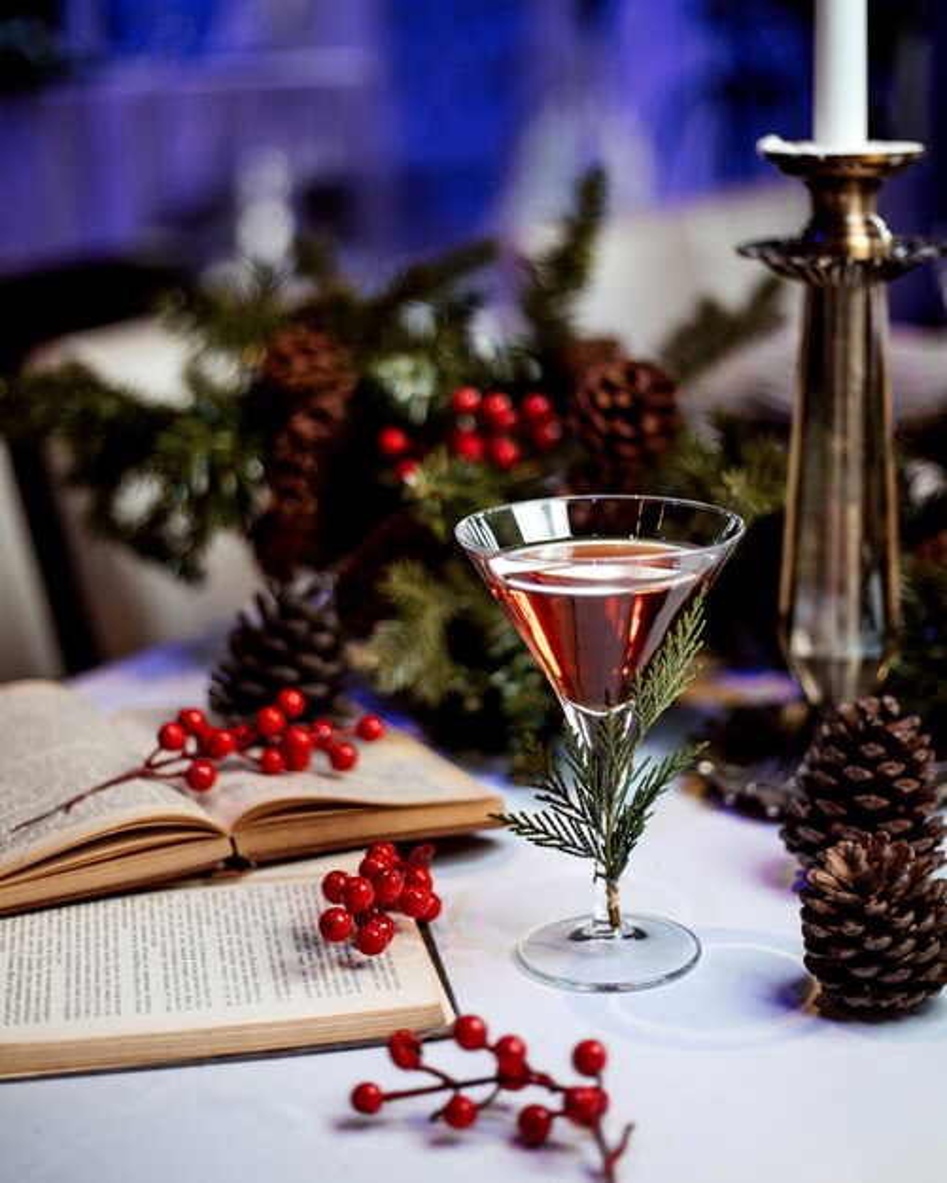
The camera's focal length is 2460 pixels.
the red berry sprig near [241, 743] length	15.2 cm
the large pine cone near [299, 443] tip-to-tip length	11.7 cm
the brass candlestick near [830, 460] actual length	26.5 cm
